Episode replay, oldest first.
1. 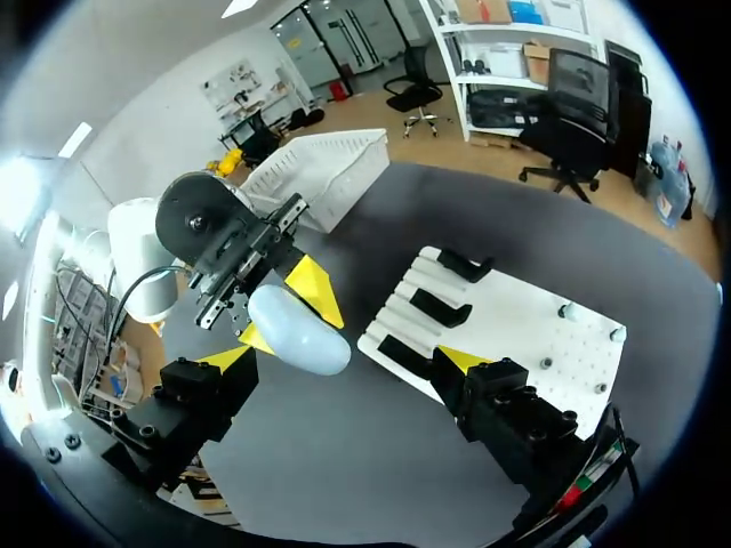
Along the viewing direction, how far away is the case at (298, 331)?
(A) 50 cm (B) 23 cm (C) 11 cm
(C)
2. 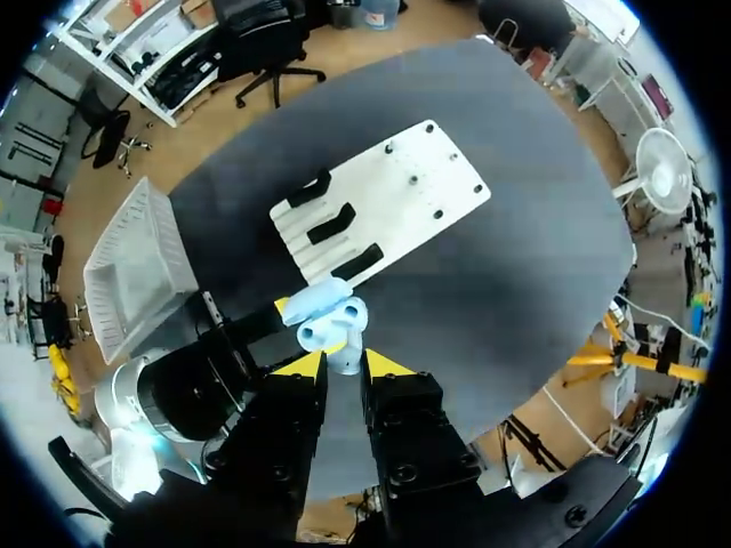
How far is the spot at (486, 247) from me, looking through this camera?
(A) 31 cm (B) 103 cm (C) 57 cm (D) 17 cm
(A)
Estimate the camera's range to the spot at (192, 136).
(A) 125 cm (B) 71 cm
(A)
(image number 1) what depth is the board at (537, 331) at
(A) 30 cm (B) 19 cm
(B)
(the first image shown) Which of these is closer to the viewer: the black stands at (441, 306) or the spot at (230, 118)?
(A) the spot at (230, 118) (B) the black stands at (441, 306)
(B)
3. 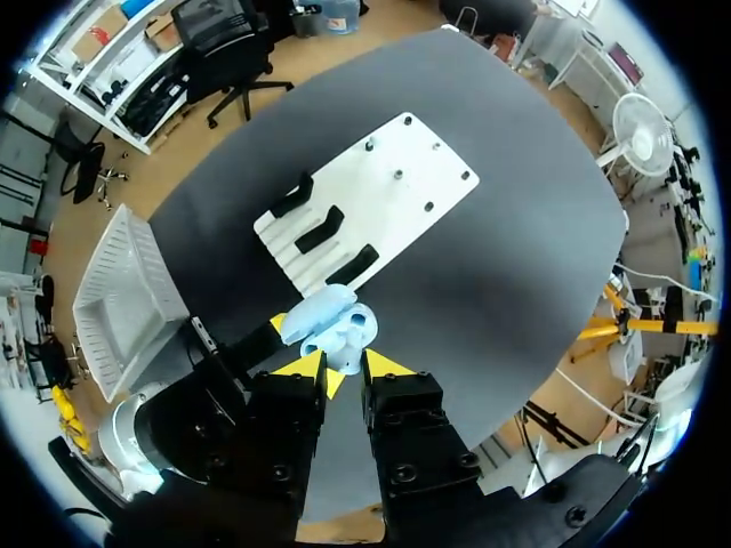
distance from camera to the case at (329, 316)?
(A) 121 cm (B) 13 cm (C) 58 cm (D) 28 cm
(B)
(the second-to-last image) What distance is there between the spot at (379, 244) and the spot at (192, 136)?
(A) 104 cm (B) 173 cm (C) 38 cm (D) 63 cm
(B)
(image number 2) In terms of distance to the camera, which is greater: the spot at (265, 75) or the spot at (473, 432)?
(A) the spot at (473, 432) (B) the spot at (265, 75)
(B)
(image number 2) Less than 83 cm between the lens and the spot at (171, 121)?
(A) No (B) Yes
(A)
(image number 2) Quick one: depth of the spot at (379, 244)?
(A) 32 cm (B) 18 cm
(A)
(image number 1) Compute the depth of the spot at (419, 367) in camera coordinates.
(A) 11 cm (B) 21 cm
(B)
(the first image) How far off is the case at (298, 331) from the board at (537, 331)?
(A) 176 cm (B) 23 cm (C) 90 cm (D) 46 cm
(B)
